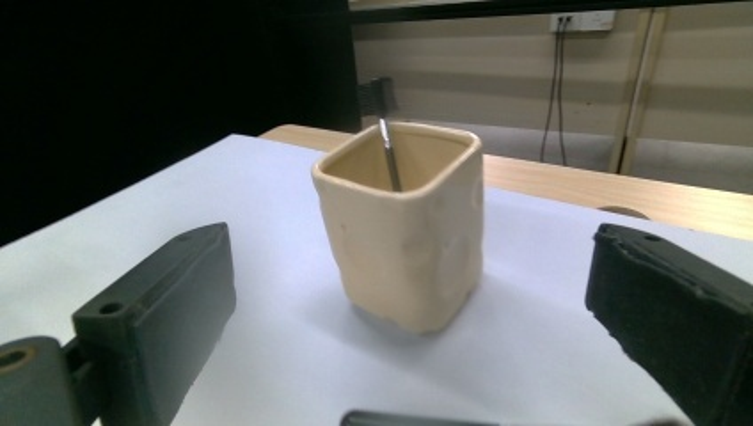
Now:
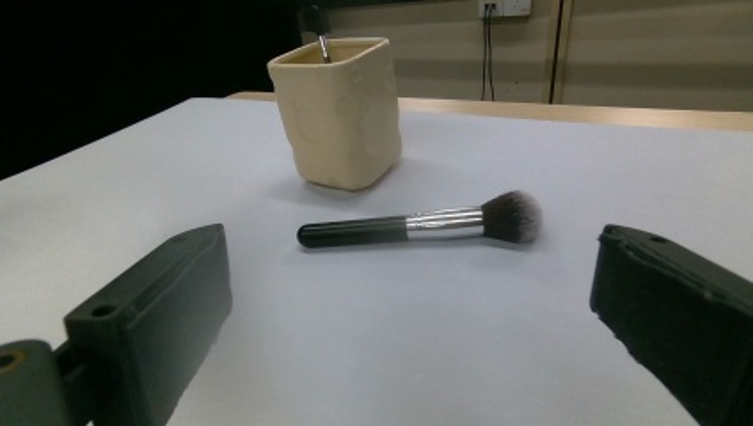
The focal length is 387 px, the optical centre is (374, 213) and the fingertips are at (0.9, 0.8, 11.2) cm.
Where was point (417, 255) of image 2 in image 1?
out of view
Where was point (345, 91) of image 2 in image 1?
[418, 229]
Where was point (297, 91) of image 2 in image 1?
[350, 215]
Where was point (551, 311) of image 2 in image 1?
out of view
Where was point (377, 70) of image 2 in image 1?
[464, 185]
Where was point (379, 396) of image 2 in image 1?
out of view
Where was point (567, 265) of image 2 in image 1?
out of view
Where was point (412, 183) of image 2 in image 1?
[498, 327]
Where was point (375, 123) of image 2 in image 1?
[455, 258]
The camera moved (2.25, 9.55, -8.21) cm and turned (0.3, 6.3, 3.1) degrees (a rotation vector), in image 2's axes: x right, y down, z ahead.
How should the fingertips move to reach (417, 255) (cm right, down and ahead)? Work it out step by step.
Match in image 1: out of view, so can't triangulate
Depth by eye ≈ 25.5 cm
Right of the camera = (x − centre x) × depth ÷ focal length = (417 − 374) × 25.5 ÷ 387 = 2.8 cm
Down from the camera = (y − centre y) × depth ÷ focal length = (255 − 213) × 25.5 ÷ 387 = 2.8 cm
Offset = (right, down, depth) − fingertips = (2.8, 2.8, 25.5) − (0.9, 0.8, 11.2) = (1.9, 2.0, 14.3) cm
Between the fingers? no
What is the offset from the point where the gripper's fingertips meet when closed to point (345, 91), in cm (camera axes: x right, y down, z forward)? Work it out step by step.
Match in image 1: (418, 229)
Lens distortion: small
Without the rotation = (418, 229) rotated by (-0.3, -6.3, -3.1) degrees = (376, 230)
Parallax in y = 230 − 91 = 139 px
Pixels from centre = 230 − 213 = 17 px
Depth = (focal length × move down − pixels from centre × move ahead) ÷ parallax = (387 × 9.55 − 17 × (-8.21)) ÷ 139 = (3695.85 − (-139.57)) ÷ 139 = 3835.42 ÷ 139 = 27.6 cm
Right of the camera = (x − centre x) × depth ÷ focal length = (345 − 374) × 27.6 ÷ 387 = -2.1 cm
Down from the camera = (y − centre y) × depth ÷ focal length = (91 − 213) × 27.6 ÷ 387 = -8.7 cm
Offset = (right, down, depth) − fingertips = (-2.1, -8.7, 27.6) − (0.9, 0.8, 11.2) = (-3.0, -9.5, 16.4) cm
Between the fingers? no
